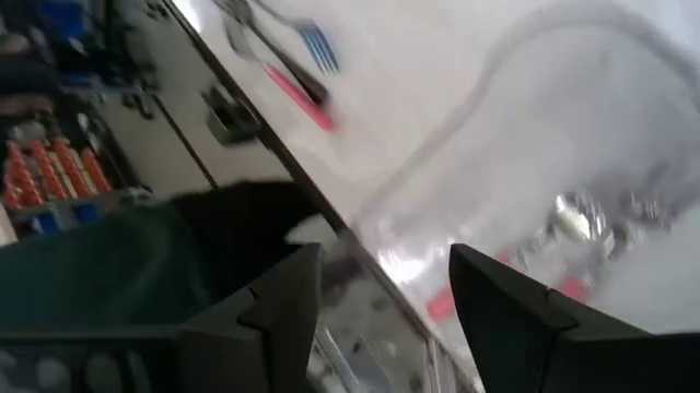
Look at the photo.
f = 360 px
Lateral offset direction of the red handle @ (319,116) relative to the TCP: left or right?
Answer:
The answer is left.
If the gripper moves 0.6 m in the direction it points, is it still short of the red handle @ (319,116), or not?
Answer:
no
